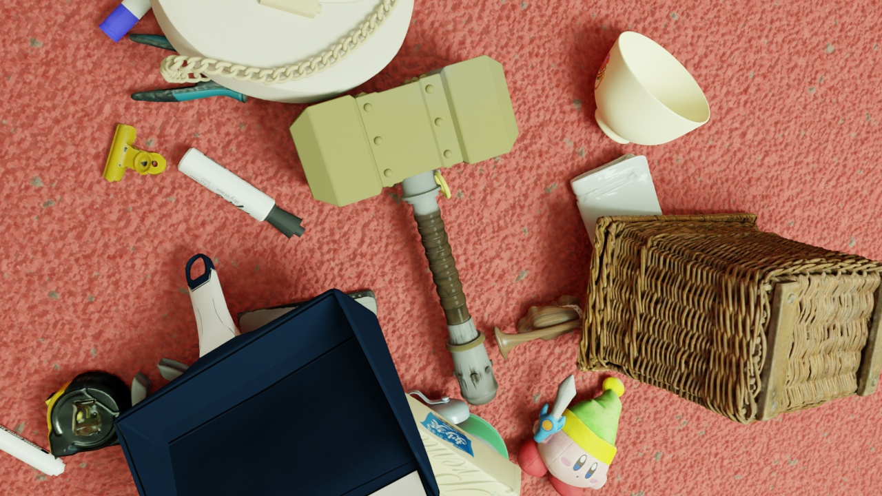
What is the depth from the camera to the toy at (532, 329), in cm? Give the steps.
Opposite edges: (496, 342), (580, 307)
Physical size across the view ~ 9.7 cm
Apparent size = sqrt((580 - 496)**2 + (342 - 307)**2) = 91 px
Focal length ~ 630 px
Distance = focal length * physical size / apparent size = 630 * 9.7 / 91 = 67.2 cm
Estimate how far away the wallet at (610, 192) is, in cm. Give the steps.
Opposite edges: (578, 209), (652, 180)
Physical size across the view ~ 8.6 cm
Apparent size = sqrt((652 - 578)**2 + (209 - 180)**2) = 79 px
Distance = focal length * physical size / apparent size = 630 * 8.6 / 79 = 68.6 cm
